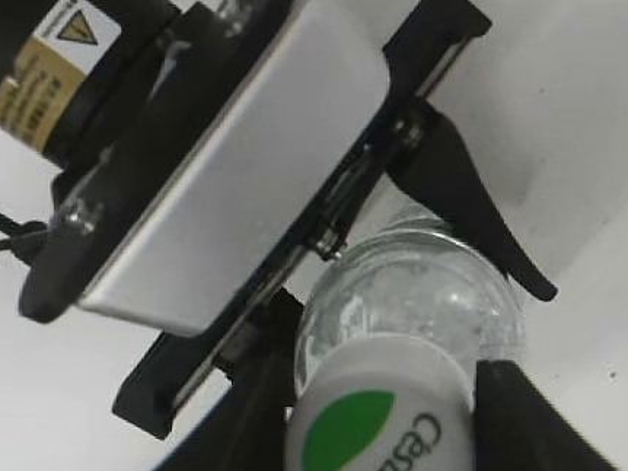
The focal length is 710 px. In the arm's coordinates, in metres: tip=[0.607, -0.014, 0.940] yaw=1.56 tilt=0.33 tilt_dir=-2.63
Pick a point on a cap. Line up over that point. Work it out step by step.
Cap: pixel (379, 462)
Spot straight below the gripper: (383, 415)
Offset right in the image ≈ 0.002 m
Offset up in the image ≈ -0.001 m
Image right, in the arm's axes = (cos(yaw), sin(yaw)) = (cos(1.56), sin(1.56)) = (0.011, 1.000)
Image up, in the arm's axes = (-sin(yaw), cos(yaw)) = (-1.000, 0.011)
Move = offset right × image right + offset up × image up = 0.002 × (0.011, 1.000) + (-0.001) × (-1.000, 0.011) = (0.001, 0.002) m
Target = tip + move = (0.607, -0.014) + (0.001, 0.002) = (0.608, -0.012) m
Length of the move = √(0.001² + 0.002²) = 0.002 m
Lined up to begin with (within 0.02 m)? 0.002 < 0.02, so yes
